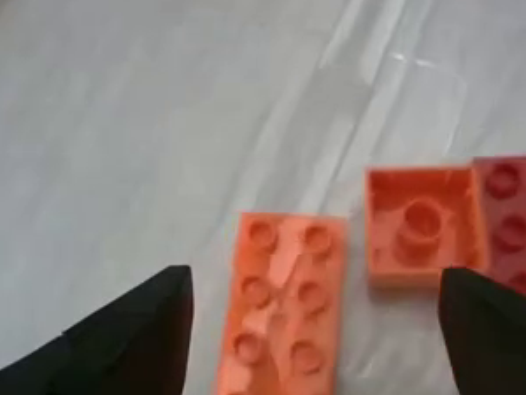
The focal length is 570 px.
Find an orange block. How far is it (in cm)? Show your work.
Pixel: (274, 387)
Opposite edges: (225, 326), (337, 335)
Apparent size = √((337 − 225)² + (335 − 326)²) = 112 px
True size ≈ 3.1 cm
Depth = focal length × true size / apparent size = 570 × 3.1 / 112 = 15.8 cm
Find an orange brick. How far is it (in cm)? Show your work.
Pixel: (423, 220)
Opposite edges: (424, 170), (426, 287)
Apparent size = √((426 − 424)² + (287 − 170)²) = 117 px
True size ≈ 3.3 cm
Depth = focal length × true size / apparent size = 570 × 3.3 / 117 = 16.1 cm
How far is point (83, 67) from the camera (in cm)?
23.0
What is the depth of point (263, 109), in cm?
21.0
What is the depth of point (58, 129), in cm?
22.1
